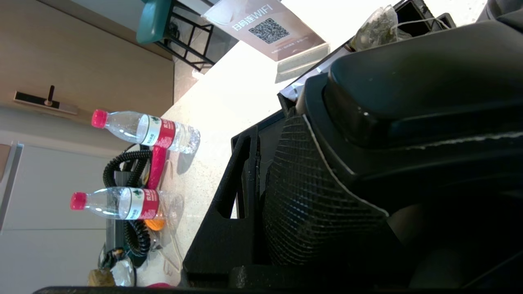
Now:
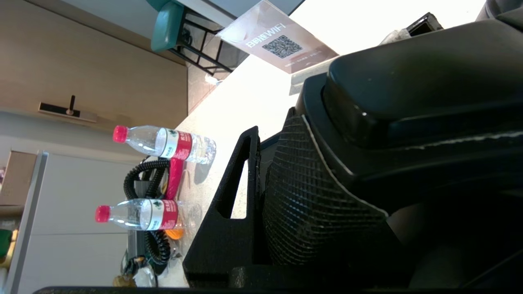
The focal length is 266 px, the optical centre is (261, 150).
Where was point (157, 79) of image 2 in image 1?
[142, 72]
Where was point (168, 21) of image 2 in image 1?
[155, 12]
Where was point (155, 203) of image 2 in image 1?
[135, 192]
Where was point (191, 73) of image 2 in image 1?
[177, 68]
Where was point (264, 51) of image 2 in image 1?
[251, 35]
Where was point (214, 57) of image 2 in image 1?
[201, 52]
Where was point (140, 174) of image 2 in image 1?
[121, 164]
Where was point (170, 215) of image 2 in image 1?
[150, 205]
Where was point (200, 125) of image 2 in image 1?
[185, 116]
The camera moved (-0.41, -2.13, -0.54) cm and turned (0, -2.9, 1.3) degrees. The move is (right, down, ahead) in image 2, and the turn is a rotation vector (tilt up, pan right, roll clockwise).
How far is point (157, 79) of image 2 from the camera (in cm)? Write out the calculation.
In image 1: (142, 72)
Lens distortion: small
Corrected for the turn = (142, 72) rotated by (0, 2.9, -1.3) degrees = (156, 76)
Disparity in y = 76 - 79 = -3 px, too small to triangulate
Depth by eye ~ 257.7 cm
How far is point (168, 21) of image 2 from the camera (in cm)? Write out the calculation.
In image 1: (155, 12)
Lens distortion: small
Corrected for the turn = (155, 12) rotated by (0, 2.9, -1.3) degrees = (167, 17)
Disparity in y = 17 - 21 = -4 px, too small to triangulate
Depth by eye ~ 188.1 cm
